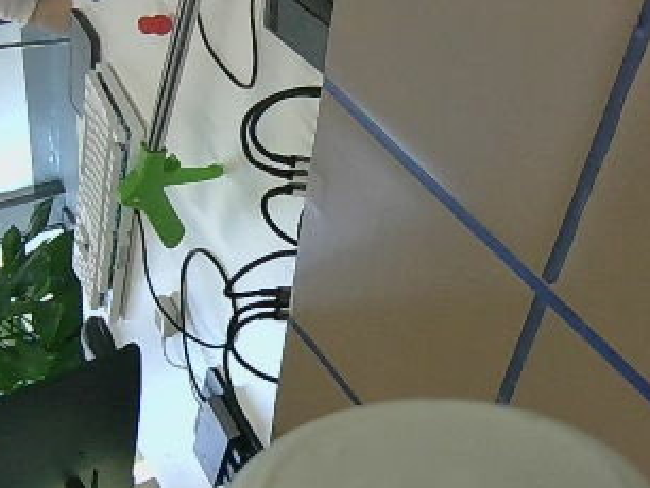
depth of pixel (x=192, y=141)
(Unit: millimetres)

I'd say 1117 mm.

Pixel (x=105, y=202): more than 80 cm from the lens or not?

yes

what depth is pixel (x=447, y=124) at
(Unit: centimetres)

The depth is 60.3 cm.

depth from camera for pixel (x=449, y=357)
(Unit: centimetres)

It's about 67.0 cm away.

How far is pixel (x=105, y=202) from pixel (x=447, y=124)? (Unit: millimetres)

Roughly 827 mm in a straight line.

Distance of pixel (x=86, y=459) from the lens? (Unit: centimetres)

Roughly 110.8 cm.

